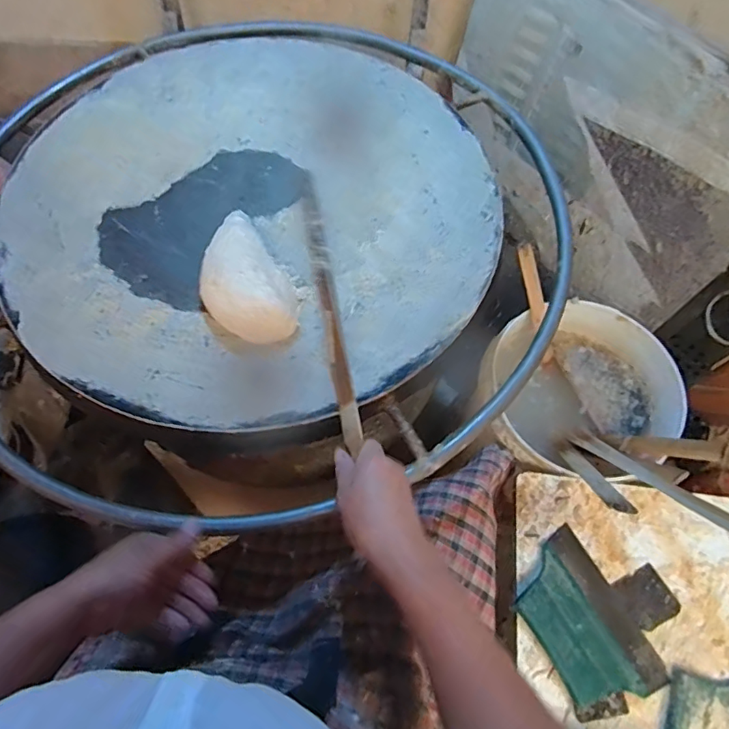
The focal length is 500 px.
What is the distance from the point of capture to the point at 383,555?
0.395m

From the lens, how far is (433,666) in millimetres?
360

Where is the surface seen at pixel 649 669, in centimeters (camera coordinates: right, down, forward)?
(33.1, 35.5, 59.6)

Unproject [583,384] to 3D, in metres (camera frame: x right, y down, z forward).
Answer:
(0.355, 0.033, 0.836)

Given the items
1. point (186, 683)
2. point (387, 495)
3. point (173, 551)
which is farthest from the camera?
point (173, 551)

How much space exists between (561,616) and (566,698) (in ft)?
0.279

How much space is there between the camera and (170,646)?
22.80 inches

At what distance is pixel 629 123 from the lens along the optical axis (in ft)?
2.601

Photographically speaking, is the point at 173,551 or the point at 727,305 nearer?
the point at 173,551

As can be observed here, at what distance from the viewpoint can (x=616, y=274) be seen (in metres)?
0.920

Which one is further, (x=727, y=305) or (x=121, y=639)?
(x=727, y=305)

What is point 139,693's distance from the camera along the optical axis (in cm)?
28.4

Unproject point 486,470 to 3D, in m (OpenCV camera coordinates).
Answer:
(0.158, 0.139, 0.664)

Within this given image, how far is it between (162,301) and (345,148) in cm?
32.2

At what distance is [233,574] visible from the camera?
0.690 metres

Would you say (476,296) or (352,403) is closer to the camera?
(352,403)

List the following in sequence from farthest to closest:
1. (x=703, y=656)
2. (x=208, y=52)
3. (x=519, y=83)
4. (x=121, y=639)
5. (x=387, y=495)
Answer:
(x=519, y=83)
(x=208, y=52)
(x=703, y=656)
(x=121, y=639)
(x=387, y=495)

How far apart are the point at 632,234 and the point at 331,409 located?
2.116 ft

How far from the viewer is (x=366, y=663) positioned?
0.524 m

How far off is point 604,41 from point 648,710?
0.888 meters

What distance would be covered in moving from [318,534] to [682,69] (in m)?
0.808

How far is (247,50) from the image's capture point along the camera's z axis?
0.789 m

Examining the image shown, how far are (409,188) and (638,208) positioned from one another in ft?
1.380
